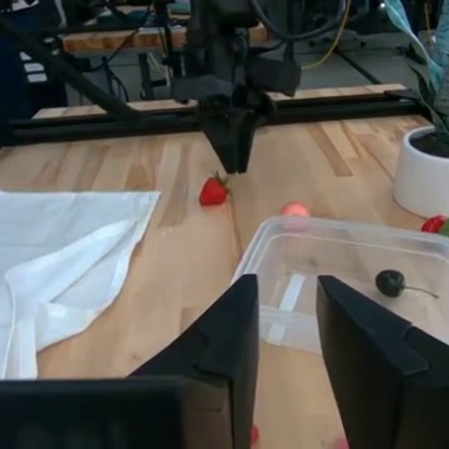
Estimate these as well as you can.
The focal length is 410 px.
Which way, and how far, should the hand shift sideways to be centered on the white pot at [439, 182], in centimeters? Round it. Right 18 centimetres
Along the viewing direction, how far away is the strawberry at [215, 192], in centimeters? Round it. ~49 centimetres
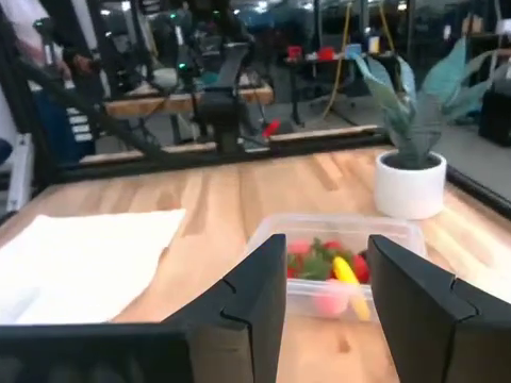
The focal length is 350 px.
Which way, and how far, should the hand shift sideways to be centered on the strawberry at [360, 266], in centimeters? Round it. Right 5 centimetres
Along the viewing direction, how far away is the strawberry at [360, 266], in centimeters? Round it. ~35 centimetres
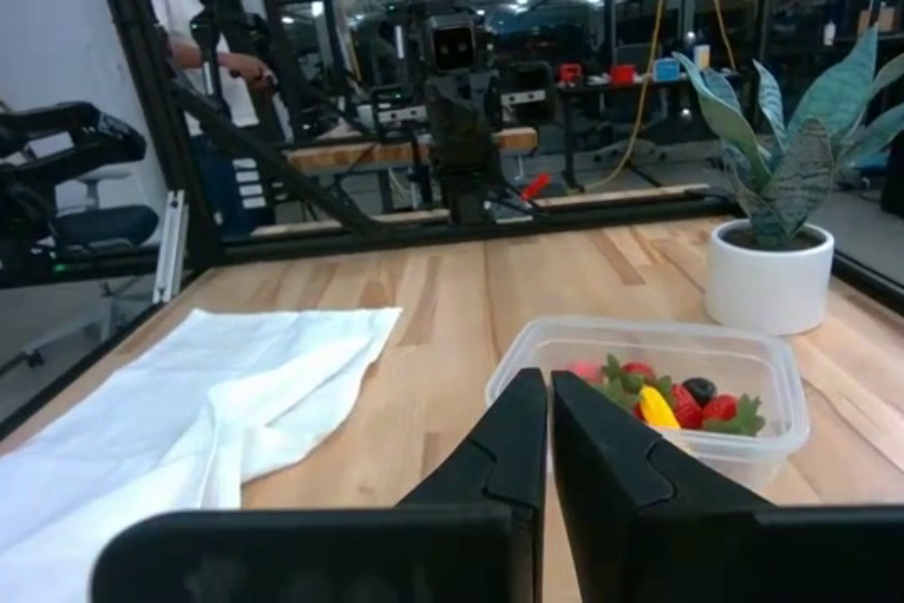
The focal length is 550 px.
Which way, and how far, should the hand shift sideways to be centered on the dark berry at [702, 387], in centimeters? Round it. Right 12 centimetres
Along the viewing direction, how far away is the white pot at [765, 293], in centimeters? Round it. ~45 centimetres
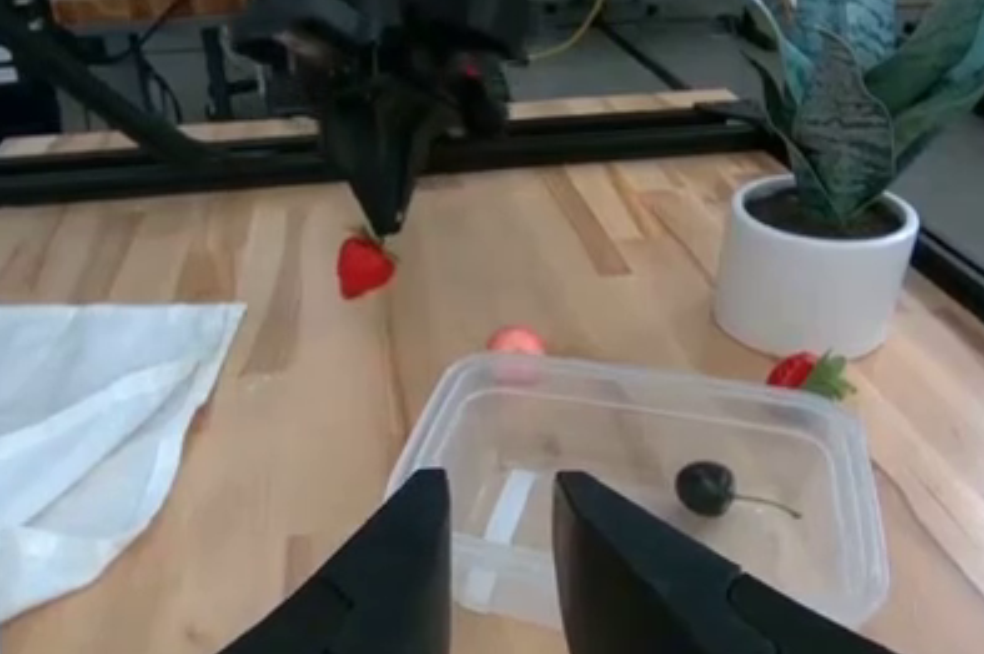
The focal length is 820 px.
Which way, and how far, should the hand shift sideways to be centered on the white pot at [810, 290], in centimeters? Round it. Right 19 centimetres
Along the viewing direction, how far away is the white pot at [810, 290], in centimeters? Round it. ~43 centimetres
